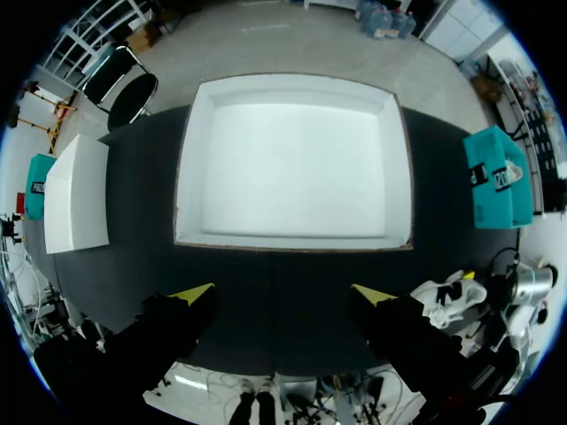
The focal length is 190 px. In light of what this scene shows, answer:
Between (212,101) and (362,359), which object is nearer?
(212,101)

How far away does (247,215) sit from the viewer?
0.348 meters

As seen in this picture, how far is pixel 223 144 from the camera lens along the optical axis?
1.144 ft

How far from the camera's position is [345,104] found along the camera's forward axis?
0.331 m

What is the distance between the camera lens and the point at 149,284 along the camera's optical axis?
0.350m

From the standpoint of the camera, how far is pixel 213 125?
349mm

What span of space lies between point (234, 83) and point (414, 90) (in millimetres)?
1191

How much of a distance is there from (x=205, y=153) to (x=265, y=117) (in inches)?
5.65

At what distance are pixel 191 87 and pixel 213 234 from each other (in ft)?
2.856

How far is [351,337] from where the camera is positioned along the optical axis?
1.143 feet

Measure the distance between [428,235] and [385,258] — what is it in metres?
0.135

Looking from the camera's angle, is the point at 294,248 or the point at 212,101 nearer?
the point at 294,248

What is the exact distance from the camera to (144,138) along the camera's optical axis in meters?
0.351

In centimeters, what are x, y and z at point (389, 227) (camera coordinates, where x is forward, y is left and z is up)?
(32.6, -20.4, -2.0)

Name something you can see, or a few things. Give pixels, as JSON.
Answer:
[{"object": "white shoebox", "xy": [292, 242]}, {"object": "sneaker", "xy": [445, 297]}]

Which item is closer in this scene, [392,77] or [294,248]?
[294,248]

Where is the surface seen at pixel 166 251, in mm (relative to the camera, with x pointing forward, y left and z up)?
(350, 263, -74)

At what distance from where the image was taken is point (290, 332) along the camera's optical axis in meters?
0.349
